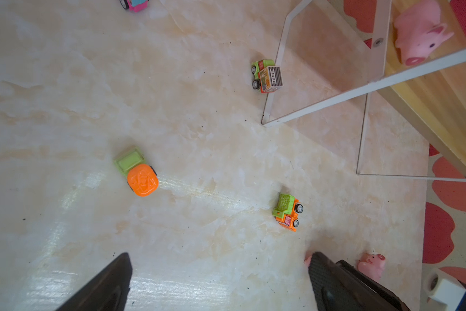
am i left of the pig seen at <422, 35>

yes

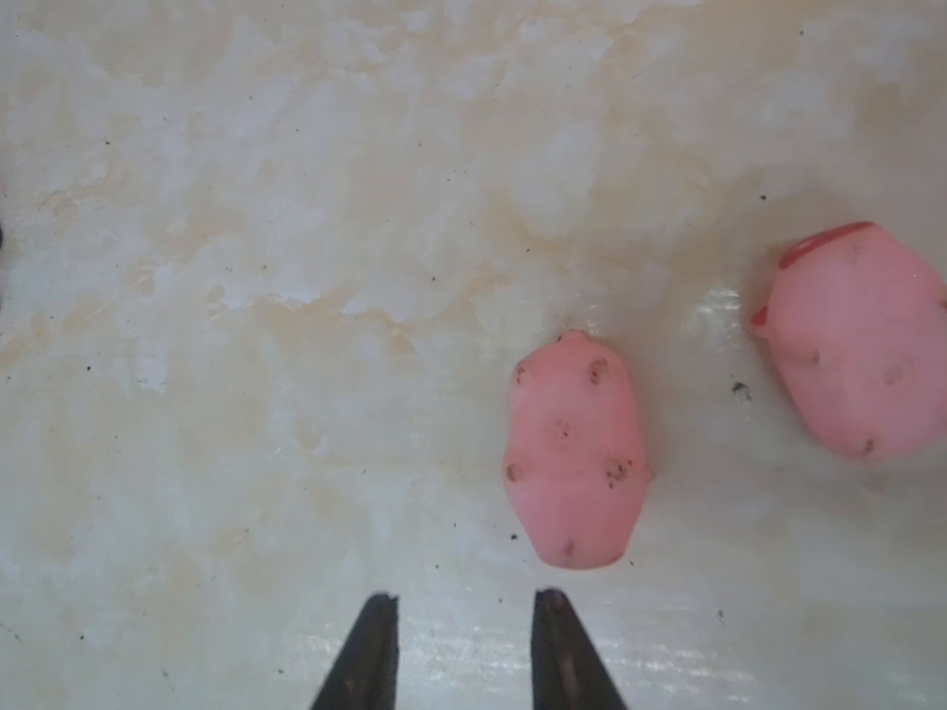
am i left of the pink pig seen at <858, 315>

yes

